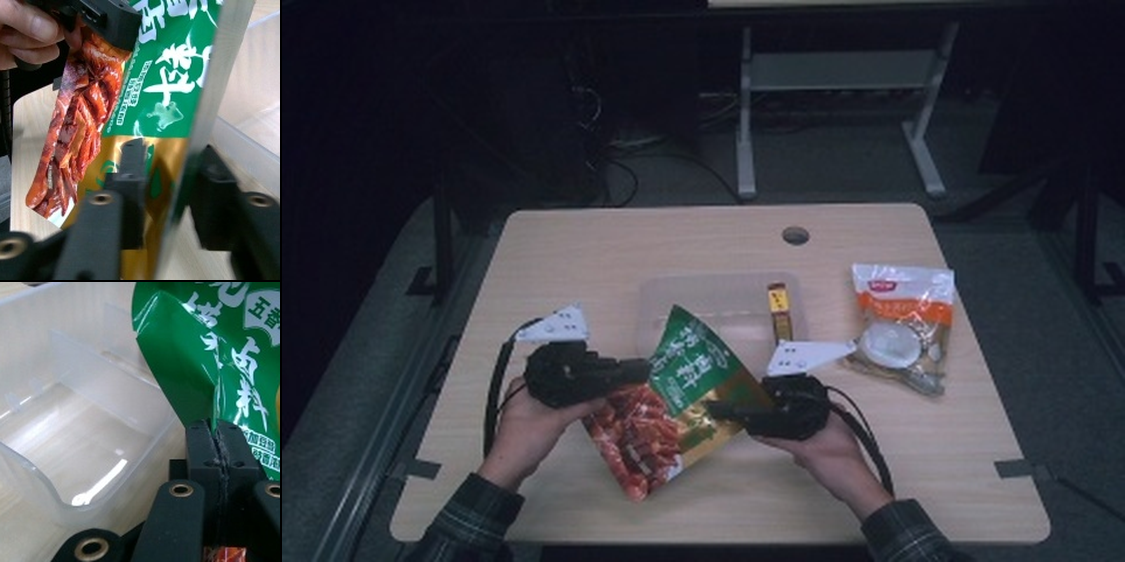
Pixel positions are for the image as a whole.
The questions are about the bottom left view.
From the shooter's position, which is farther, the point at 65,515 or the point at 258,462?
the point at 65,515

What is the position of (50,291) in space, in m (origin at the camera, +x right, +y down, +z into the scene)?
(-0.073, -0.108, 0.256)

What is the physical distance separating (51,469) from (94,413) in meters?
0.068

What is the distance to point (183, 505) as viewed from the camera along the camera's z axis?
0.064 metres

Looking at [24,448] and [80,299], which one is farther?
[80,299]

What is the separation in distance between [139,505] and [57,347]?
158 millimetres

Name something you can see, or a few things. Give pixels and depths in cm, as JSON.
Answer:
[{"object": "green foil", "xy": [236, 346], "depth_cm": 15.6}]

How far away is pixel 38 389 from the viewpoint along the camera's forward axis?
11.49 inches

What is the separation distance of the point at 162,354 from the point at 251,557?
3.60 inches

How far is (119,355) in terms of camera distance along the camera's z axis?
0.346 m

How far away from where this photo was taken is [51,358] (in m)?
0.289

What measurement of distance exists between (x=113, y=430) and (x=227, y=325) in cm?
15.3

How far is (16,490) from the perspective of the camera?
0.216 meters

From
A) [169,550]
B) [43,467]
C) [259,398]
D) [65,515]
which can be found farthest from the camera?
[43,467]

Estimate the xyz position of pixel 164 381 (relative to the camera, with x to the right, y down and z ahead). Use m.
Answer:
(0.012, -0.019, 0.138)

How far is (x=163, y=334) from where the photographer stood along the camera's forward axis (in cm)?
12.9

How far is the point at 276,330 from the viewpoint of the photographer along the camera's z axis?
0.501ft

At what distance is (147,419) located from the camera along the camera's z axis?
26.2 cm
